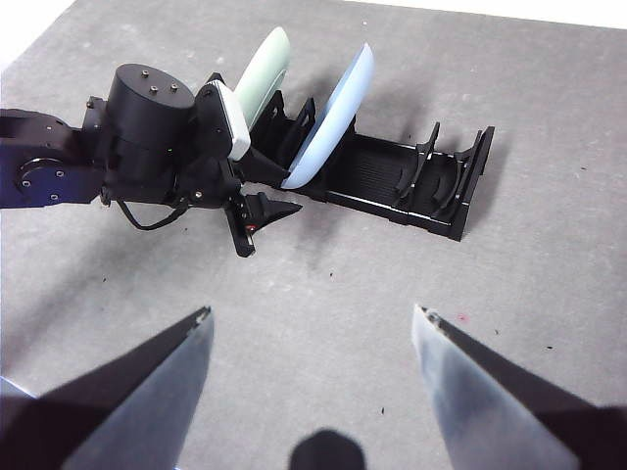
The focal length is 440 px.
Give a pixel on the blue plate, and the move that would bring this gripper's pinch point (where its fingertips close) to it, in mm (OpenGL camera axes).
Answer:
(338, 108), offset (17, 152, -311)

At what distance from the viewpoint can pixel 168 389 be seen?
0.096 meters

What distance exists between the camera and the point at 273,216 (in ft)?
1.518

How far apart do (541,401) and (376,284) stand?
44.8 centimetres

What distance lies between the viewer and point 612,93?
0.617 metres

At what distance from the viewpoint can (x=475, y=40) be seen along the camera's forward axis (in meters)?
0.711

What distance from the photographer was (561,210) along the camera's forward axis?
0.541 metres

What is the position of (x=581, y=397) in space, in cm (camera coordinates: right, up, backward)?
(25.6, -16.1, -43.7)

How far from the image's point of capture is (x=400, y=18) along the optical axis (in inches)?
30.25

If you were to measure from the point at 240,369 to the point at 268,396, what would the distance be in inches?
1.78

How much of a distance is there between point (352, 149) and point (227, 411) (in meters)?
0.375

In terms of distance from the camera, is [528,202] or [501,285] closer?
[501,285]

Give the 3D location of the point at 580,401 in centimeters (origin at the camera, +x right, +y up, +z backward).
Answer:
(4.9, -3.2, -8.3)

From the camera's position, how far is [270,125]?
0.635 meters

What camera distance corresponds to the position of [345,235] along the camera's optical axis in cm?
56.7

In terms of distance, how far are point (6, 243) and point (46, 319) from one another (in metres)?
0.159

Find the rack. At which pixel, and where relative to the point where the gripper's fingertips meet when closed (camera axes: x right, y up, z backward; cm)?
(431,187), offset (14.4, 8.6, -44.1)

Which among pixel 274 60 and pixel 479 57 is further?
pixel 479 57

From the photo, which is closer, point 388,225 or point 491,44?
point 388,225
